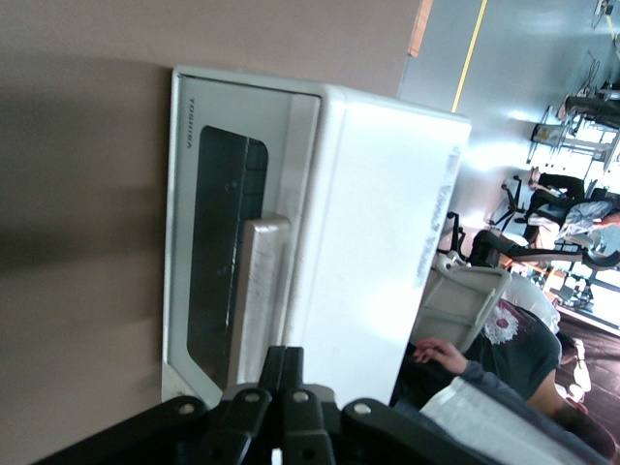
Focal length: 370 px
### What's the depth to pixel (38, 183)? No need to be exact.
approximately 12 inches

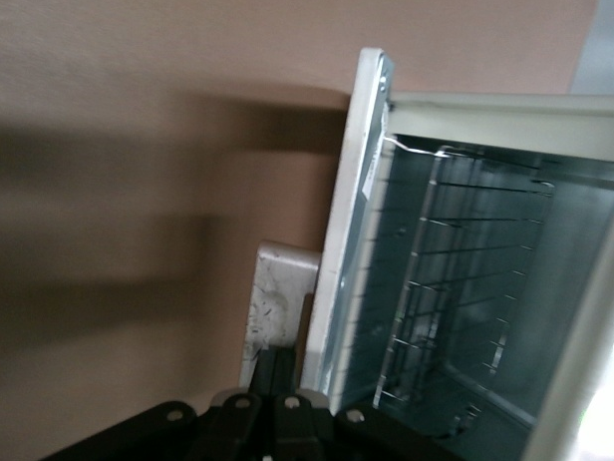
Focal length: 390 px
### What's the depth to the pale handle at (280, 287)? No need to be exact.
approximately 6 inches

